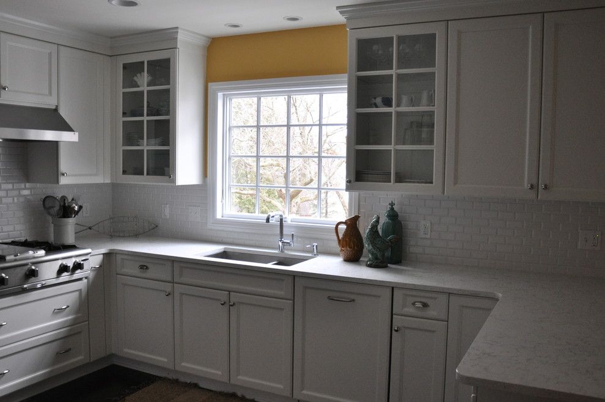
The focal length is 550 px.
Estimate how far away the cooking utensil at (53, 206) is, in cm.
397.7
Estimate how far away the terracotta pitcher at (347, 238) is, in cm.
346.7
